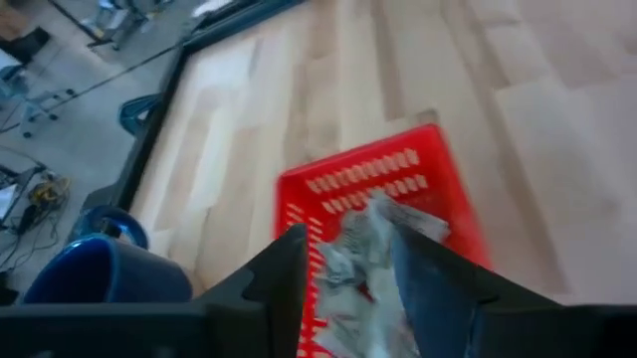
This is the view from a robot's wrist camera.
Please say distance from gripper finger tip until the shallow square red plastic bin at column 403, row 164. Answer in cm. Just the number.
11.4
